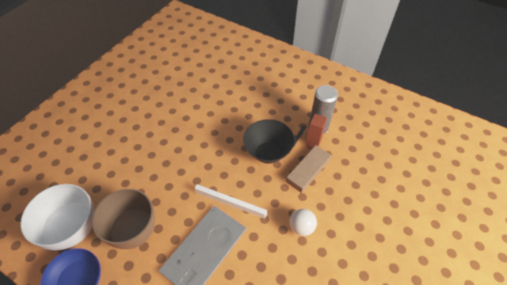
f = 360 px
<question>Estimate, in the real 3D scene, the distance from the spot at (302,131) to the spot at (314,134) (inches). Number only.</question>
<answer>2.9</answer>
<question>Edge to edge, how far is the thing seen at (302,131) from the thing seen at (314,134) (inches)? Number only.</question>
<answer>0.8</answer>
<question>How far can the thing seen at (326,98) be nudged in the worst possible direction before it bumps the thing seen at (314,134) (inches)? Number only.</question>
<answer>0.3</answer>
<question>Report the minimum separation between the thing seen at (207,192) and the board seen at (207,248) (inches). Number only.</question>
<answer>0.6</answer>
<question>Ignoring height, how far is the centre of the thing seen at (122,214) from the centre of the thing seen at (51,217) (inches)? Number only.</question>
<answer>5.6</answer>
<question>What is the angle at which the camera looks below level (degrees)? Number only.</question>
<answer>54</answer>
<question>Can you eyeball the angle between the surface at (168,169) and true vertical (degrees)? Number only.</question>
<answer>90</answer>
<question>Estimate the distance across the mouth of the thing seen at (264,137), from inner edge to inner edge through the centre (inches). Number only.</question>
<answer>4.6</answer>
